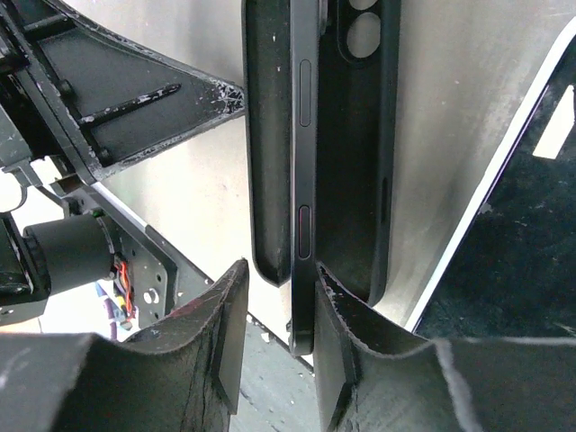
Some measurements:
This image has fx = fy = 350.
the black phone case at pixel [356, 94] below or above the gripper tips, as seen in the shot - above
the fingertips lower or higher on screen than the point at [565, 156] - lower
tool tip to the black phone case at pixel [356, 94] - 0.078 m
